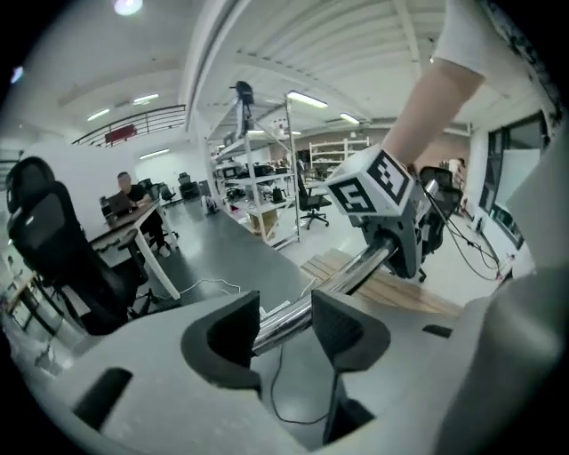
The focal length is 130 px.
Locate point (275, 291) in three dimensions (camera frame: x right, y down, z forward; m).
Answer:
(-0.077, 0.501, 0.989)

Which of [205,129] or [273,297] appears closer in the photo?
[273,297]

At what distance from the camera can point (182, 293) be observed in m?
0.975

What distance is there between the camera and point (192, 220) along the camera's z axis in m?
2.622

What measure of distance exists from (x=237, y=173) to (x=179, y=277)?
61.20 inches

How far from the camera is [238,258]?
1394mm

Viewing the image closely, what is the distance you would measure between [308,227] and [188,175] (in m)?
5.333

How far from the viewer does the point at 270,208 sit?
162.5 centimetres

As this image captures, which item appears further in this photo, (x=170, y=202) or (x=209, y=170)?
(x=170, y=202)

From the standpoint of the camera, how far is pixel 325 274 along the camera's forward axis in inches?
48.56

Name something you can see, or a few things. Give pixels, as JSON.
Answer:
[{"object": "tube", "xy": [356, 266]}]

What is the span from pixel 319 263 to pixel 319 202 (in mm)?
1190

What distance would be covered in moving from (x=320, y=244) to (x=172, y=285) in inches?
74.70

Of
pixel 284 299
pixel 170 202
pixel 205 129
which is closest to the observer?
pixel 284 299

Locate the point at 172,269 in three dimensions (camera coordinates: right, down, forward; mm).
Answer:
(-1328, 502, 1266)

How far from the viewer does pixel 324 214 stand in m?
2.747

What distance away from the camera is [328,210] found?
10.518 ft

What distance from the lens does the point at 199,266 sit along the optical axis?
1.315 metres
